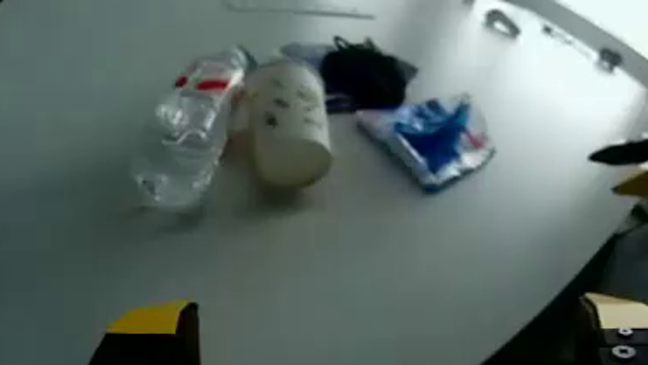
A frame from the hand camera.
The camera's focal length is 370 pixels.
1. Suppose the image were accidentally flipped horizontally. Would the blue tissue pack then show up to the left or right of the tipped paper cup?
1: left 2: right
1
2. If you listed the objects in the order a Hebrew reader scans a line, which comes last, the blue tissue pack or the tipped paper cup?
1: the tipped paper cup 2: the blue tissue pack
1
